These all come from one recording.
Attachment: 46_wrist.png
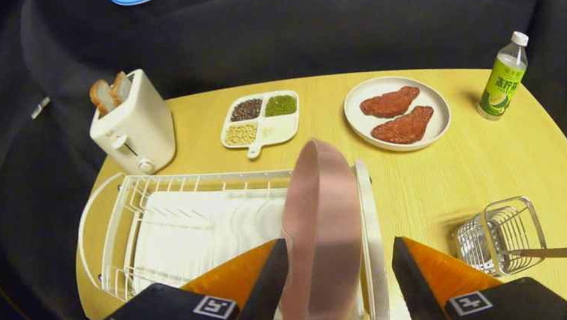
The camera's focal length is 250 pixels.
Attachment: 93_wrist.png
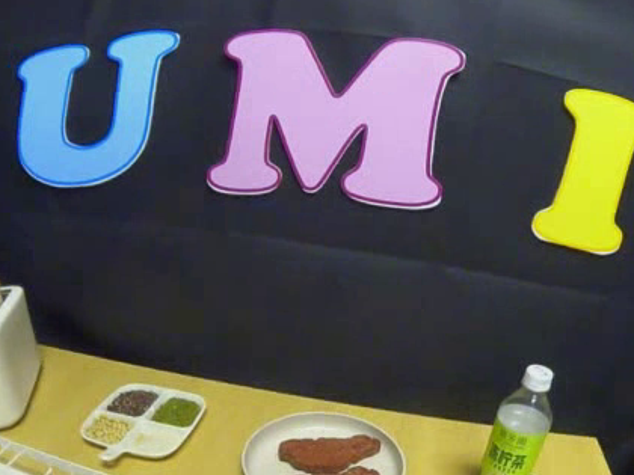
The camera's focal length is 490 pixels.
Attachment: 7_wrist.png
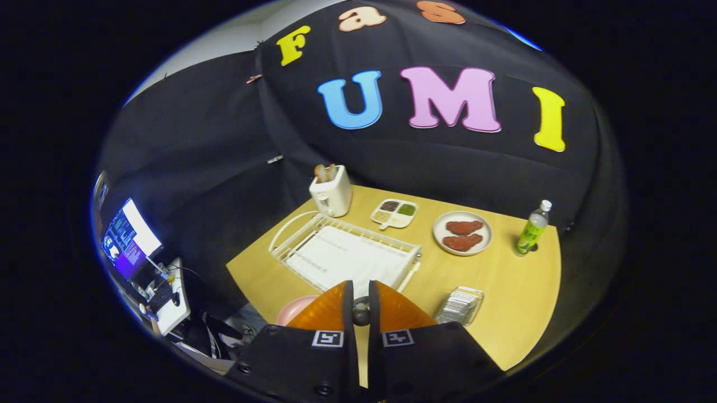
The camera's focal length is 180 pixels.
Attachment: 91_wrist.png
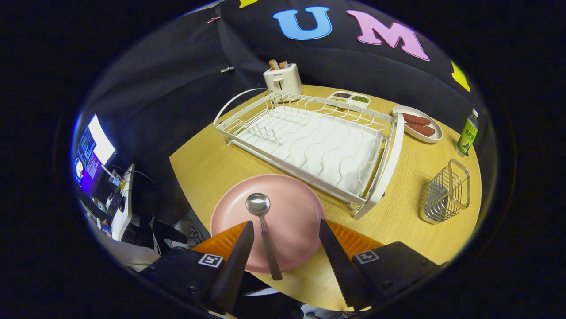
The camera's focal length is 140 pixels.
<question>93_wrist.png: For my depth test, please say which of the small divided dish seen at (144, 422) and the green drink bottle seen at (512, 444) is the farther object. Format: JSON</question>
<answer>{"result": "small divided dish"}</answer>
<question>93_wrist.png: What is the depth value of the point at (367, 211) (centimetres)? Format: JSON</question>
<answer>{"result_cm": 73.2}</answer>
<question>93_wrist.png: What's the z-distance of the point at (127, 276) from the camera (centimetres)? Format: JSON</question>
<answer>{"result_cm": 81.5}</answer>
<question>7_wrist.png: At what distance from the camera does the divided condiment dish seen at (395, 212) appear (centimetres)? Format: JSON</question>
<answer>{"result_cm": 69.1}</answer>
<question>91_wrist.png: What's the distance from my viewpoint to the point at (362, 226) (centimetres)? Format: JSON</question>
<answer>{"result_cm": 19.0}</answer>
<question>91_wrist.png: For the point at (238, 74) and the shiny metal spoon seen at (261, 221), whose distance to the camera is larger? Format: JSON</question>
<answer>{"result": "point at (238, 74)"}</answer>
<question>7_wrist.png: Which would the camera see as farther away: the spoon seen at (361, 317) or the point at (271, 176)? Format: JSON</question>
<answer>{"result": "point at (271, 176)"}</answer>
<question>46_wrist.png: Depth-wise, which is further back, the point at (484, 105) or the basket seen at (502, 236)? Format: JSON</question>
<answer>{"result": "point at (484, 105)"}</answer>
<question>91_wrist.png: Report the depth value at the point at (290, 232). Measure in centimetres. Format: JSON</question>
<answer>{"result_cm": 19.5}</answer>
